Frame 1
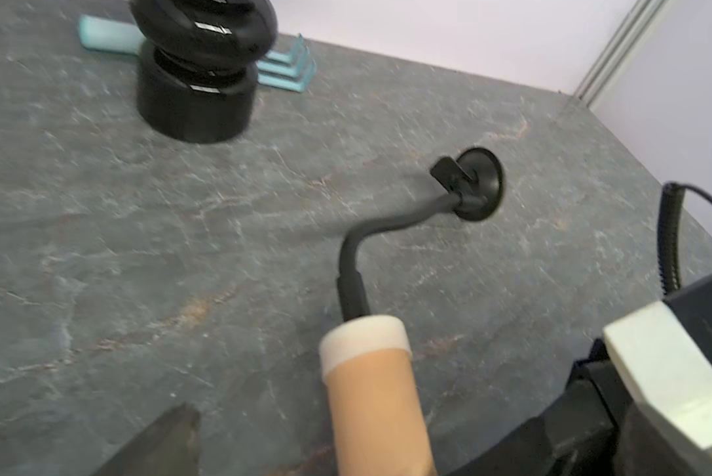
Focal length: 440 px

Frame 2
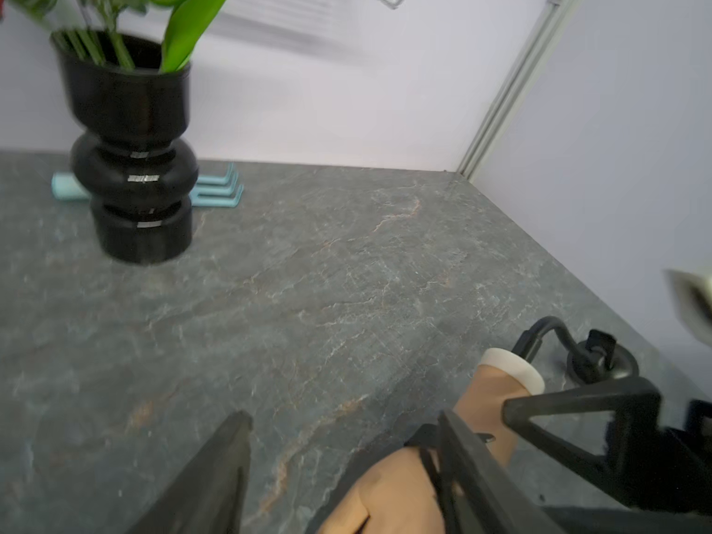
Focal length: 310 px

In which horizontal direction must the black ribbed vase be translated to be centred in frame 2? right
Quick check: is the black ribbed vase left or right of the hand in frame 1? left
